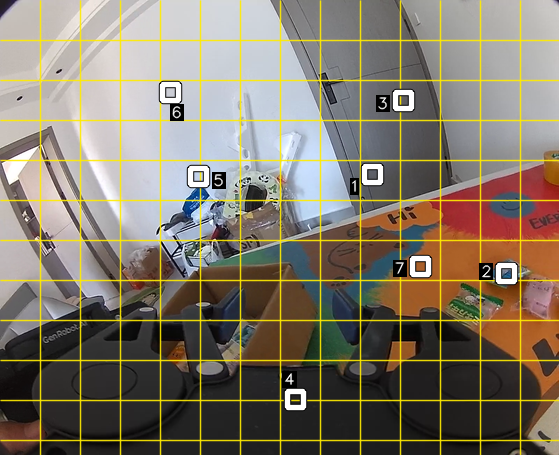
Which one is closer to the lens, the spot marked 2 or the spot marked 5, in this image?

spot marked 2

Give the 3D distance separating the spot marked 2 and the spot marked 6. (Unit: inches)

84.5

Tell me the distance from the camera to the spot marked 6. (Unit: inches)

65.2

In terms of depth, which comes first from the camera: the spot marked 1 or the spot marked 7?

spot marked 7

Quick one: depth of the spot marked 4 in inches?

1.9

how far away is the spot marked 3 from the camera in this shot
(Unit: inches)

60.3

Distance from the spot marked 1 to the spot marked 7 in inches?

64.1

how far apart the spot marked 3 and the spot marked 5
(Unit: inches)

64.8

